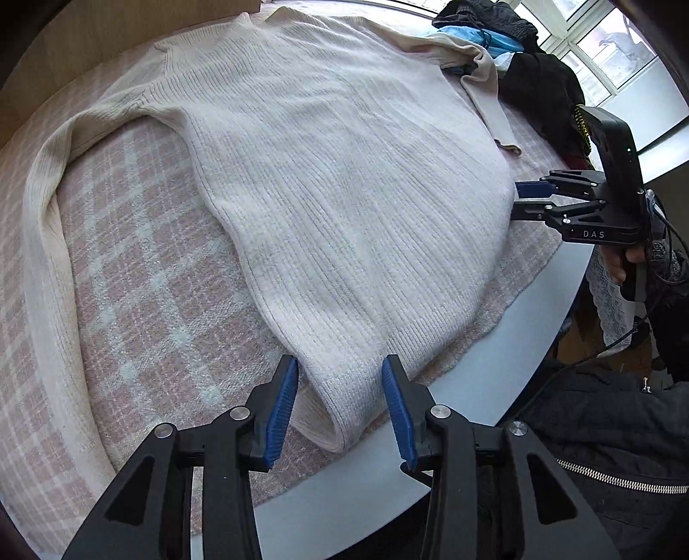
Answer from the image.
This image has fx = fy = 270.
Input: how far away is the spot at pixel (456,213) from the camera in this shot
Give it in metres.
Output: That's 0.166 metres.
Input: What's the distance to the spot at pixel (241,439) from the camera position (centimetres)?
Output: 6.6 centimetres from the camera.
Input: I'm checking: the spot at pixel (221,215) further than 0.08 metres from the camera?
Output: Yes.
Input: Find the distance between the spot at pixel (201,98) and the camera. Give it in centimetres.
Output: About 13.9 centimetres from the camera.
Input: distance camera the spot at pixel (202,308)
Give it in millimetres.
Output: About 141 millimetres.
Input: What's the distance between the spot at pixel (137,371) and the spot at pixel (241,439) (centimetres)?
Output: Straight line: 10.8 centimetres.
